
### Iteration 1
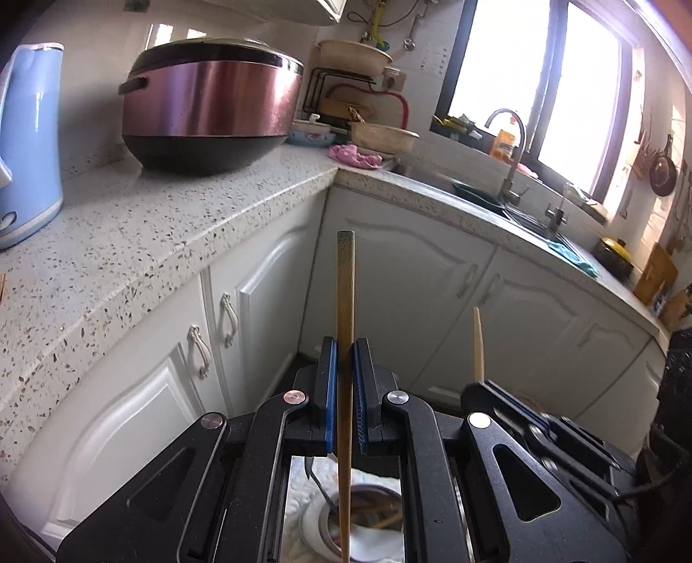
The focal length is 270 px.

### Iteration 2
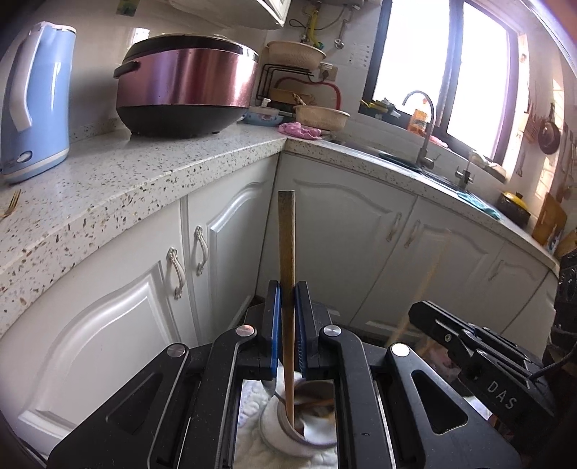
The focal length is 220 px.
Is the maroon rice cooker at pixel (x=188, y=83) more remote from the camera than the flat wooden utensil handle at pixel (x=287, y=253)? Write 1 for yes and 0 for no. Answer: 1
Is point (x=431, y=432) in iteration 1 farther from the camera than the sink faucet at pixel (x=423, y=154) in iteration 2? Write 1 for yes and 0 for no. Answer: 0
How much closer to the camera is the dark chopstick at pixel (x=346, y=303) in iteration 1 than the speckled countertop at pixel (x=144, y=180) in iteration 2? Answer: 7.0 cm.
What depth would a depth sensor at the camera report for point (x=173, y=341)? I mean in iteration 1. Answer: 25.5 cm.
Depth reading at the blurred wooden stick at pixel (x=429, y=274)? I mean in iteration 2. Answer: 70.2 cm.
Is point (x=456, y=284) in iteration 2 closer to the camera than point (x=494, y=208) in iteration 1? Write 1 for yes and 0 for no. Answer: 1
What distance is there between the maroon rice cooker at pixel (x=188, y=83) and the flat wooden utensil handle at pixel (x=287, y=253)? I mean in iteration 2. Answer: 37.5 cm.
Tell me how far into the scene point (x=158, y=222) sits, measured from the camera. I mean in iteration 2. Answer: 25.4 cm.
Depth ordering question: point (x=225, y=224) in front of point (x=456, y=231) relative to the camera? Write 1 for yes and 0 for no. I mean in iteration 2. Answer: 1
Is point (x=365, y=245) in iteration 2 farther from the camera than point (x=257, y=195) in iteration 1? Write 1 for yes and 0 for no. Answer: 1
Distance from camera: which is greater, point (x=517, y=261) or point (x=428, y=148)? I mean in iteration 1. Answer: Point (x=428, y=148).
